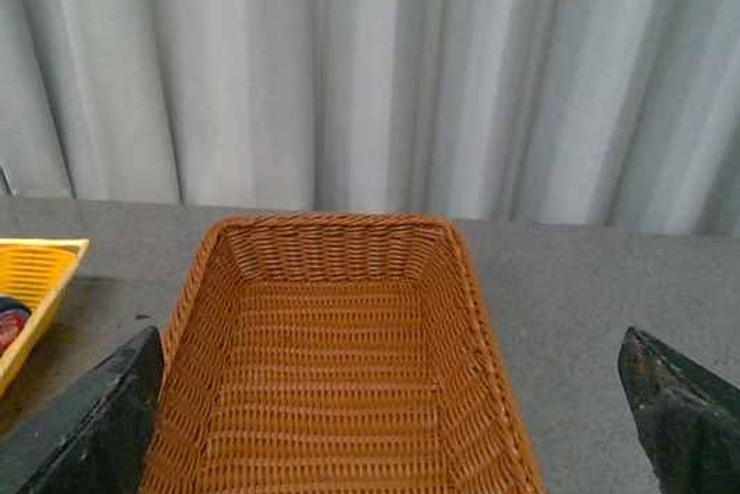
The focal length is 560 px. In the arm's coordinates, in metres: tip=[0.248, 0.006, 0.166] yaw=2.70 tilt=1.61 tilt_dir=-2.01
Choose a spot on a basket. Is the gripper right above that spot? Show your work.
Basket: at (322, 363)
Spot straight below the gripper: below the picture
Error right in the picture ≈ -0.024 m
Error up in the picture ≈ 0.268 m
Picture right, in the arm's axes = (cos(yaw), sin(yaw)) = (cos(2.70), sin(2.70)) = (-0.904, 0.427)
Picture up, in the arm's axes = (-sin(yaw), cos(yaw)) = (-0.427, -0.904)
Move = error right * picture right + error up * picture up = -0.024 * (-0.904, 0.427) + 0.268 * (-0.427, -0.904) = (-0.093, -0.253) m
New position = tip + move = (0.248, 0.006) + (-0.093, -0.253) = (0.155, -0.247) m
Length of the move = sqrt((-0.093)^2 + (-0.253)^2) = 0.270 m
Lined up (within 0.02 m)? 0.270 >= 0.02, so no
